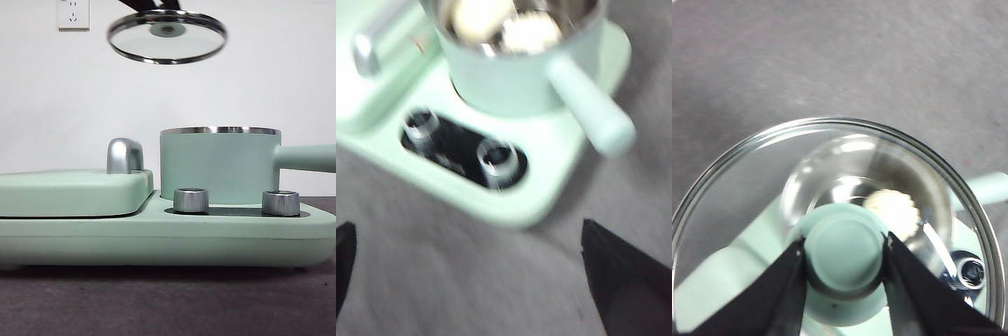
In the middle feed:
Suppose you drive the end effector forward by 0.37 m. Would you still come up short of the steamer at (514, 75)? No
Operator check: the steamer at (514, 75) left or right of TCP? Right
